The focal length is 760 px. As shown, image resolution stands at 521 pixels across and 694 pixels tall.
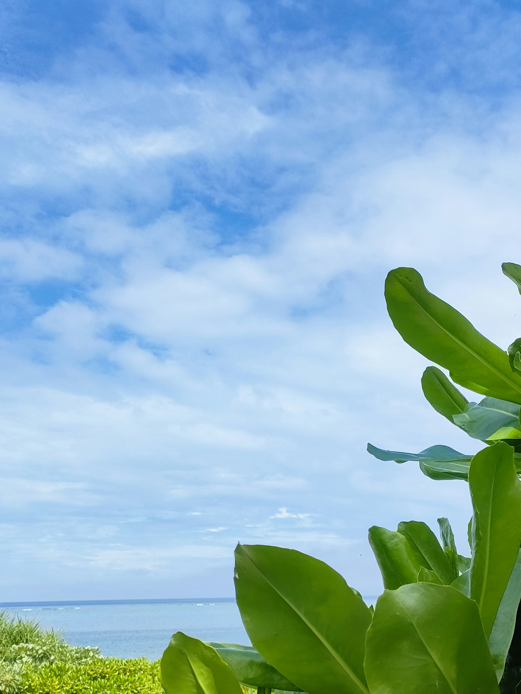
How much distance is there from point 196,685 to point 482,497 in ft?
0.53

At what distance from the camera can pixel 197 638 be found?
0.34 metres

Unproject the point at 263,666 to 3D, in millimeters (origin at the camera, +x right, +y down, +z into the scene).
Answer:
(1, 183, 422)

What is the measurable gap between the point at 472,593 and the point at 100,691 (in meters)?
10.3

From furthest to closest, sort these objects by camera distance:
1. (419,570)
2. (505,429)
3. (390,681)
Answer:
(505,429)
(419,570)
(390,681)

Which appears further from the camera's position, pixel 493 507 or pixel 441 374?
pixel 441 374

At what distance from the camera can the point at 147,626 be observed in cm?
6520

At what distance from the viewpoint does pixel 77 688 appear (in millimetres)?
9510

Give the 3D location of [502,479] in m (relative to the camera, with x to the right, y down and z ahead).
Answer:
(0.11, 0.06, 0.35)

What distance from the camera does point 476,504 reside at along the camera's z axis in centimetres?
35

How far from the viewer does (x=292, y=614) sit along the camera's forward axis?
1.14 feet

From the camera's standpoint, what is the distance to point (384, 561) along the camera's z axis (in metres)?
0.48

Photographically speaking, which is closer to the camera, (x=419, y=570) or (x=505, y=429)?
(x=419, y=570)

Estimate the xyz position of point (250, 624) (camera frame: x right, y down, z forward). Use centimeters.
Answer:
(0, 13, 35)

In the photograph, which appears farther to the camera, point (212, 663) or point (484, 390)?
point (484, 390)

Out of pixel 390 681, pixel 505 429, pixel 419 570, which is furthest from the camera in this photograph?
pixel 505 429

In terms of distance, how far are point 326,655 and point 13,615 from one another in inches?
515

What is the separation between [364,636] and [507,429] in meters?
0.26

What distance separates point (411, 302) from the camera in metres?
0.49

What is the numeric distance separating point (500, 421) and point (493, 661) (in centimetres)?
24

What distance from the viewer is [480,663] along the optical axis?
31 cm

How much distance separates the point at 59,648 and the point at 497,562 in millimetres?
12161

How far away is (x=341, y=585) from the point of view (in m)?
0.35
